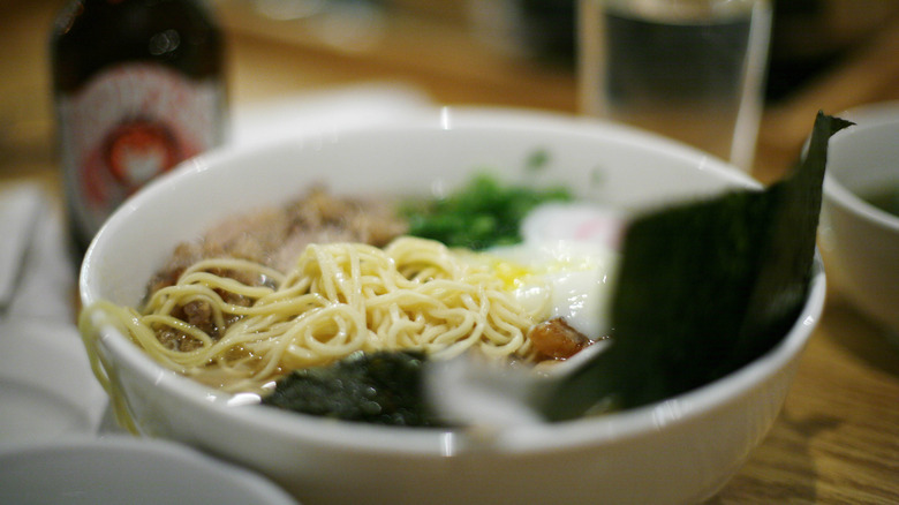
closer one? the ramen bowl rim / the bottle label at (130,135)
the ramen bowl rim
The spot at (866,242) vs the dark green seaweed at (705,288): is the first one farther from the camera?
yep
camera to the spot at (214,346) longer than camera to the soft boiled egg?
nope
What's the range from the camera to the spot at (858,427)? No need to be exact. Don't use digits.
three hundred seventeen millimetres
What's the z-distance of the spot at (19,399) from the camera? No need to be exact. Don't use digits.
three hundred twenty-seven millimetres
